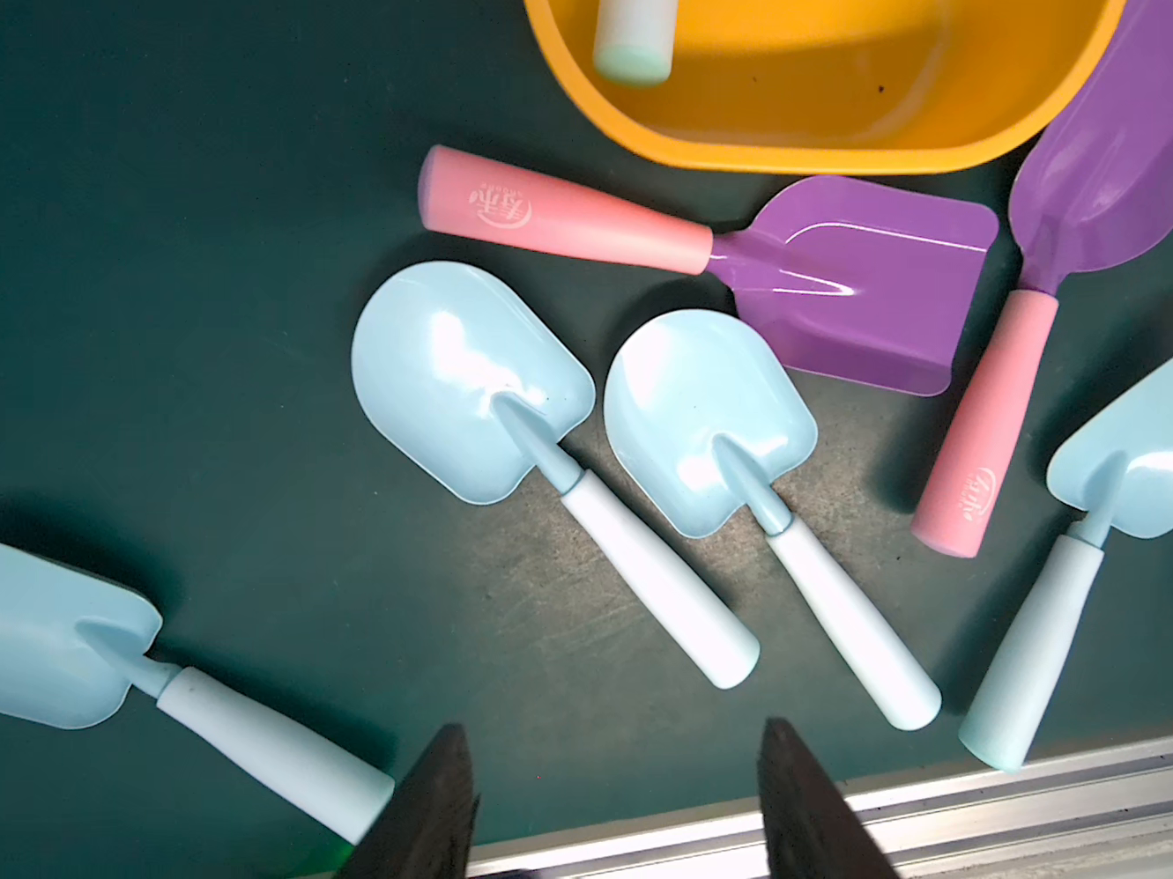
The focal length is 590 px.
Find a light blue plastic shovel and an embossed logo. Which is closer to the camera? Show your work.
Light blue plastic shovel: pixel (1133, 469), depth ~ 26.2 cm
Embossed logo: pixel (499, 205), depth ~ 19.6 cm
Comparison: 19.6 < 26.2
Closer to the camera: embossed logo
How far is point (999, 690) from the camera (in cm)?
27.2
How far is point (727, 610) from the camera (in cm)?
25.0
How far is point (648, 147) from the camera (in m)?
0.161
